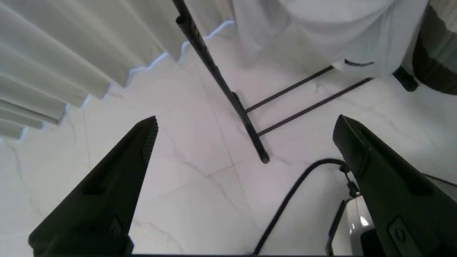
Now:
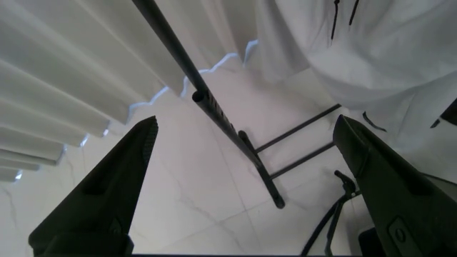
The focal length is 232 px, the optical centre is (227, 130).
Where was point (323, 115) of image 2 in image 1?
[311, 78]
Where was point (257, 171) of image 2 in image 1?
[245, 129]
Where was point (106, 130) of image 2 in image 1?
[106, 93]
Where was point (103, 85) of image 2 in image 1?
[104, 45]
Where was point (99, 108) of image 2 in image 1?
[100, 68]
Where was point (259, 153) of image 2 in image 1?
[248, 113]
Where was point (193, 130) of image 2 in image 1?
[188, 93]
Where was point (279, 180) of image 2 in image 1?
[265, 137]
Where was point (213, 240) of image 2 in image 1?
[202, 191]
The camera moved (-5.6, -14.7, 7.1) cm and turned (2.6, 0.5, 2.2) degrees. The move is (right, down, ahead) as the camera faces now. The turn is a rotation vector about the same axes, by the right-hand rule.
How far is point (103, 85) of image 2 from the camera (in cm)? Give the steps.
Same point in image 1: (104, 45)
Lens distortion: small
Corrected for the turn = (104, 45) rotated by (-2.6, -0.5, -2.2) degrees = (100, 61)
Parallax in y = 61 - 85 = -24 px
Pixels from centre = 61 - 130 = -69 px
Depth = (focal length × move down - pixels from centre × move ahead) / parallax = (232 × (-14.7) - (-69) × 7.1) / (-24) = (-3410.4 - (-489.9)) / (-24) = -2920.5 / (-24) = 121.7 cm
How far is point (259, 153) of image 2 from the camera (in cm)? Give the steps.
Same point in image 1: (248, 113)
Lens distortion: small
Corrected for the turn = (248, 113) rotated by (-2.6, -0.5, -2.2) degrees = (245, 123)
Parallax in y = 123 - 153 = -30 px
Pixels from centre = 123 - 130 = -7 px
Depth = (focal length × move down - pixels from centre × move ahead) / parallax = (232 × (-14.7) - (-7) × 7.1) / (-30) = (-3410.4 - (-49.7)) / (-30) = -3360.7 / (-30) = 112.0 cm
